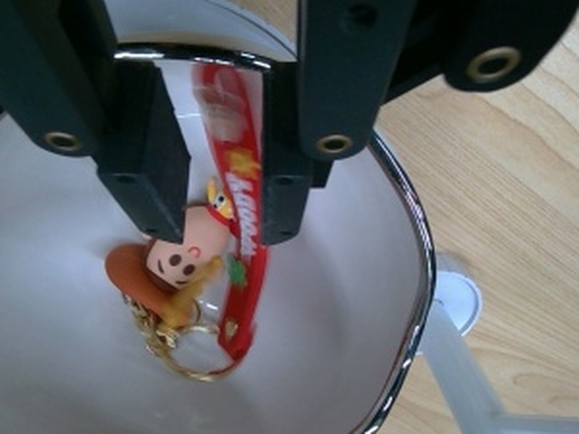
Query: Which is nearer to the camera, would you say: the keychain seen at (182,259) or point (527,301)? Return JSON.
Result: {"result": "keychain seen at (182,259)"}
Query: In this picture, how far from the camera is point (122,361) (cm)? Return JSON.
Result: {"result_cm": 15}
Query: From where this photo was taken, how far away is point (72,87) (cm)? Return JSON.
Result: {"result_cm": 6}
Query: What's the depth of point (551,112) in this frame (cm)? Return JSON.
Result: {"result_cm": 19}
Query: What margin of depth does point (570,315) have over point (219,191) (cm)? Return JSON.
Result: {"result_cm": 11}
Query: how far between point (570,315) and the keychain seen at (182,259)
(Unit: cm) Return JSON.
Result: {"result_cm": 23}
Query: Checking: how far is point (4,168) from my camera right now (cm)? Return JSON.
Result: {"result_cm": 11}
